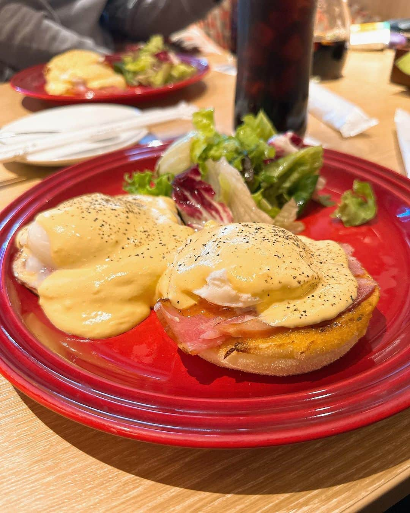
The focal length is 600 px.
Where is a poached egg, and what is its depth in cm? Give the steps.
Pixel: (260, 274)
Edges: (170, 266), (356, 284)
Span in pixels = sqrt((356 - 170)**2 + (284 - 266)**2) = 187 px
Real span ~ 7.9 cm
Distance = focal length * real span / span in pixels = 600 * 7.9 / 187 = 25.3 cm
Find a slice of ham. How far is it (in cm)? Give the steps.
Pixel: (234, 319)
Edges: (171, 335), (373, 281)
Span in pixels = sqrt((373 - 171)**2 + (335 - 281)**2) = 209 px
Real span ~ 8.8 cm
Distance = focal length * real span / span in pixels = 600 * 8.8 / 209 = 25.3 cm
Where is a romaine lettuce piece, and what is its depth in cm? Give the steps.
Pixel: (234, 192)
Edges: (208, 160), (270, 224)
Span in pixels = sqrt((270 - 208)**2 + (224 - 160)**2) = 89 px
Real span ~ 4.7 cm
Distance = focal length * real span / span in pixels = 600 * 4.7 / 89 = 31.7 cm
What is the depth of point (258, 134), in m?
0.343
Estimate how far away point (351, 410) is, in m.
0.221
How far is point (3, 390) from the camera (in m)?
0.251
